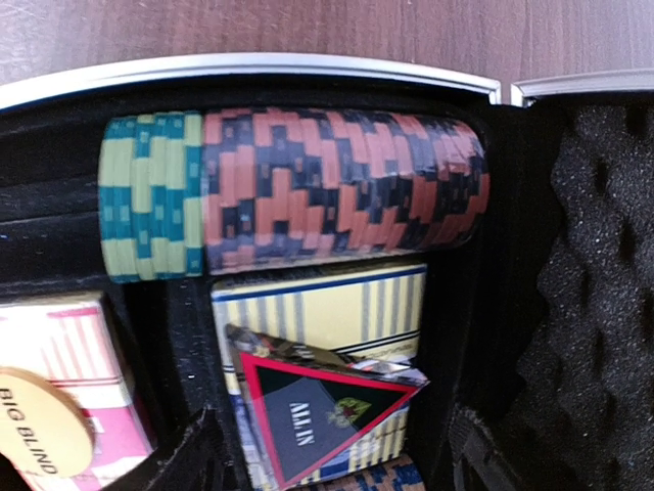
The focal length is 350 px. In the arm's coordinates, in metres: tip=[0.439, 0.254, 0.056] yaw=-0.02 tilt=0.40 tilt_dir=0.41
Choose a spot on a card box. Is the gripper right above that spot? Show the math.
Card box: at (322, 307)
Spot straight below the gripper: (332, 419)
Error right in the image ≈ 0.001 m
Error up in the image ≈ 0.034 m
Image right, in the arm's axes = (cos(yaw), sin(yaw)) = (cos(-0.02), sin(-0.02)) = (1.000, -0.020)
Image up, in the arm's axes = (-sin(yaw), cos(yaw)) = (0.020, 1.000)
Move = error right × image right + error up × image up = 0.001 × (1.000, -0.020) + 0.034 × (0.020, 1.000) = (0.002, 0.034) m
Target = tip + move = (0.439, 0.254) + (0.002, 0.034) = (0.441, 0.288) m
Distance to move = √(0.002² + 0.034²) = 0.034 m
Lined up (within 0.02 m)? 0.034 ≥ 0.02, so no
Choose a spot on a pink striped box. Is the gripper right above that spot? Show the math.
Pink striped box: at (82, 348)
Spot straight below the gripper: (332, 419)
Error right in the image ≈ -0.070 m
Error up in the image ≈ 0.030 m
Image right, in the arm's axes = (cos(yaw), sin(yaw)) = (cos(-0.02), sin(-0.02)) = (1.000, -0.020)
Image up, in the arm's axes = (-sin(yaw), cos(yaw)) = (0.020, 1.000)
Move = error right × image right + error up × image up = -0.070 × (1.000, -0.020) + 0.030 × (0.020, 1.000) = (-0.069, 0.031) m
Target = tip + move = (0.439, 0.254) + (-0.069, 0.031) = (0.370, 0.285) m
Distance to move = √((-0.069)² + 0.031²) = 0.076 m
Lined up (within 0.02 m)? 0.076 ≥ 0.02, so no
